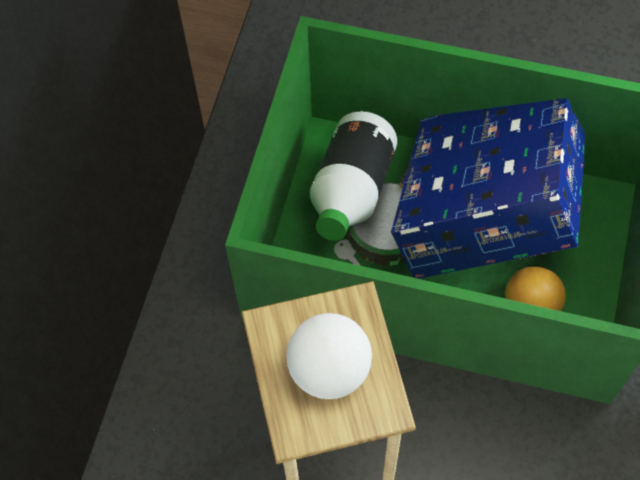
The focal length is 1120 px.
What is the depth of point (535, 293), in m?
1.09
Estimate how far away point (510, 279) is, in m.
1.12
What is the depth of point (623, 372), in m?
1.02
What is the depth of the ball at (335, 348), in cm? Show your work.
Real span ≈ 5.7 cm
Opposite edges: (299, 386), (358, 326)
Span in pixels = sqrt((358 - 299)^2 + (386 - 326)^2) = 84 px
Distance from the camera = focal length * real span / span in pixels = 1120 * 5.7 / 84 = 76.0 cm
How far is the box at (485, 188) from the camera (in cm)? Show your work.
Real span ≈ 17.7 cm
Opposite edges: (399, 200), (582, 176)
Span in pixels = sqrt((582 - 399)^2 + (200 - 176)^2) = 185 px
Distance from the camera = focal length * real span / span in pixels = 1120 * 17.7 / 185 = 107.2 cm
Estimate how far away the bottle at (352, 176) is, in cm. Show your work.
Real span ≈ 6.4 cm
Opposite edges: (320, 164), (380, 188)
Span in pixels = sqrt((380 - 320)^2 + (188 - 164)^2) = 65 px
Distance from the camera = focal length * real span / span in pixels = 1120 * 6.4 / 65 = 110.3 cm
